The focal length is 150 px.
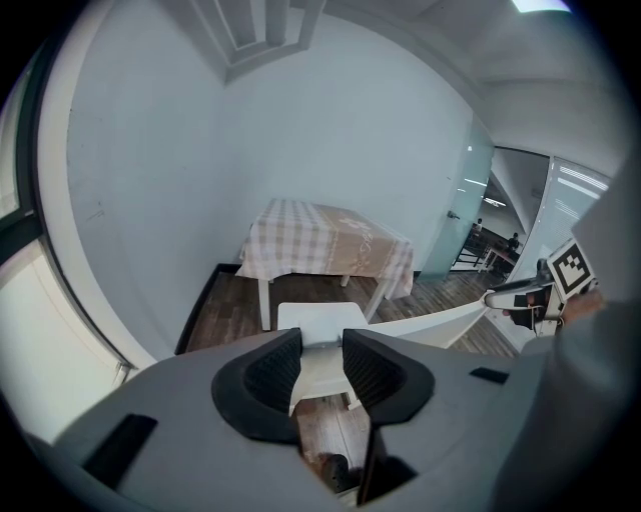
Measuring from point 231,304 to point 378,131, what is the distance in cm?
181.5

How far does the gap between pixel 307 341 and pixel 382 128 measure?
1.528 metres

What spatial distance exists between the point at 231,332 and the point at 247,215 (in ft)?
2.840

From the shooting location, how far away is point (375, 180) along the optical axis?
1.212 meters

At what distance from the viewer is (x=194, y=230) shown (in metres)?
0.784

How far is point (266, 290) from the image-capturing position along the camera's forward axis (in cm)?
74.4

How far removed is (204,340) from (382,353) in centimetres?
110.4

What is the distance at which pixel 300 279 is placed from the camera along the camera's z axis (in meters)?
1.461

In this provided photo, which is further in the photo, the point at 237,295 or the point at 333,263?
the point at 237,295

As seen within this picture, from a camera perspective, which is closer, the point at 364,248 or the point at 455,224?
the point at 364,248

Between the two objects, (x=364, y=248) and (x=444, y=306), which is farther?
(x=444, y=306)

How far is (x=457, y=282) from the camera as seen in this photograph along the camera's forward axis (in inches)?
82.85

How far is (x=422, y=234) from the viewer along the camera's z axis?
1633 millimetres

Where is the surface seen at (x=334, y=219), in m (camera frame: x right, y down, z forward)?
(0.063, -0.193, 0.794)

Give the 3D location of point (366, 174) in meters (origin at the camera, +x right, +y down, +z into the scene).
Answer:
(0.372, -0.691, 1.171)

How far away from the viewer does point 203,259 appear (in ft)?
3.100

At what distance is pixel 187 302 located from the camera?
0.723 meters
